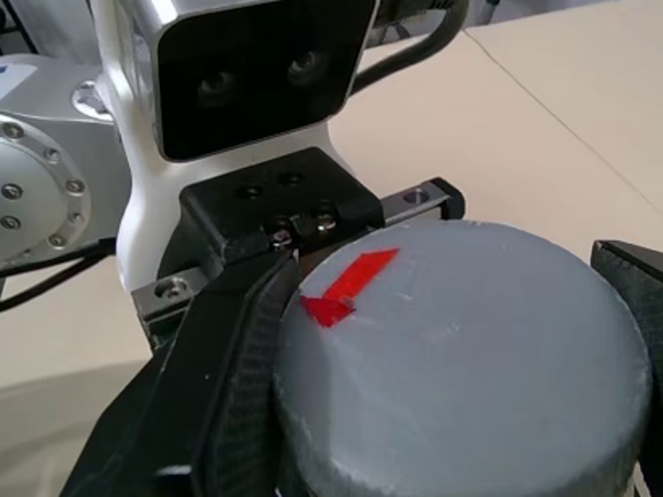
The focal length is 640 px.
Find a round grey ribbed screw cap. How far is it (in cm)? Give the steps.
Pixel: (457, 381)
Edge pixels: (276, 388), (649, 388)
Apparent size = 649 − 276 = 373 px
Actual size ≈ 4.4 cm
Distance = focal length × actual size / apparent size = 640 × 4.4 / 373 = 7.5 cm
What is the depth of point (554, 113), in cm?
47.6
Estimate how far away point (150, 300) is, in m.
0.124
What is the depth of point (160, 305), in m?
0.123
